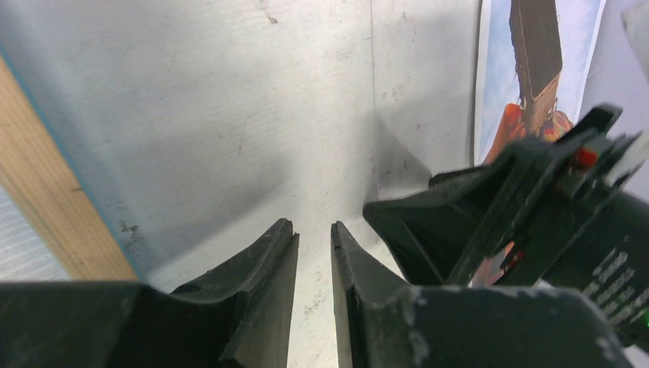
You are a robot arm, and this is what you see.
For this image, determine the depth of pixel <549, 30>.
Options: 333 mm | 605 mm | 1097 mm
Answer: 333 mm
Between pixel <300, 118> and pixel <224, 149>, how far is it?
Options: 44 mm | 22 mm
Answer: 44 mm
What's the range from the camera to pixel <585, 107>?
Options: 894 mm | 465 mm
Answer: 465 mm
Compare the depth of pixel <300, 118> and pixel <253, 28>. Which is farther?
Options: pixel <253, 28> | pixel <300, 118>
Answer: pixel <300, 118>
From this vantage point, how far off is pixel <93, 47>?
Options: 113 mm | 54 mm
Answer: 113 mm
What's the straight distance from pixel <585, 107> over to pixel <93, 47>?
Options: 401 mm | 578 mm | 278 mm | 833 mm
Answer: 578 mm
